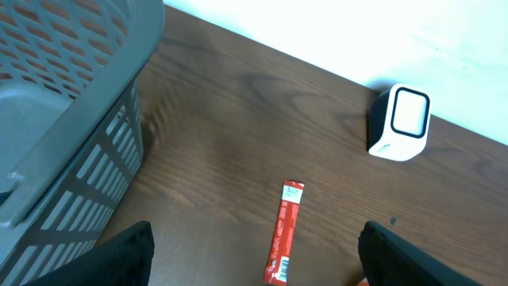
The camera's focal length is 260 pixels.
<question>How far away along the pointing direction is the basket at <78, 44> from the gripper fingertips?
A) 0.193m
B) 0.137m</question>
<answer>A)</answer>
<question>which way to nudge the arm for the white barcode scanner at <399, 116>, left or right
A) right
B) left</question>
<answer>A)</answer>
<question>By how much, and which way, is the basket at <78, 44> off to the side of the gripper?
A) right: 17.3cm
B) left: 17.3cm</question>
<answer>B)</answer>
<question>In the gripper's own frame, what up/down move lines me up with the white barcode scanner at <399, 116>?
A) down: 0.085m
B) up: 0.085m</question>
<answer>A)</answer>
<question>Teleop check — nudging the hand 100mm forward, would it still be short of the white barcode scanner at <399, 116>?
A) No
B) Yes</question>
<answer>B)</answer>
